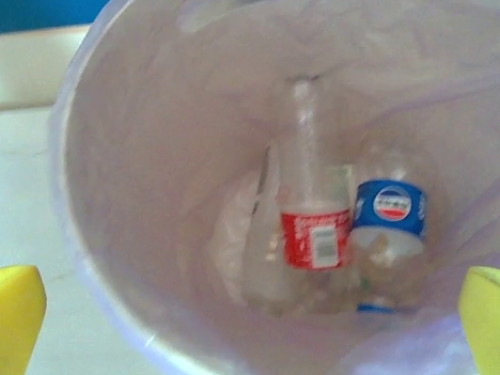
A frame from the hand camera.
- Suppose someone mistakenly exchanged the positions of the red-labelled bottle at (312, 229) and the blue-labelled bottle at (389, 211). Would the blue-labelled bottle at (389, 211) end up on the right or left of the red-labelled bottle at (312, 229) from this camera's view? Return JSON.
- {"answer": "left"}
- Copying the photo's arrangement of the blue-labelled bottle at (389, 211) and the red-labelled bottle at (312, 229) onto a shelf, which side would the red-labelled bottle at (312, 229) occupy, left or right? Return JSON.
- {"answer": "left"}
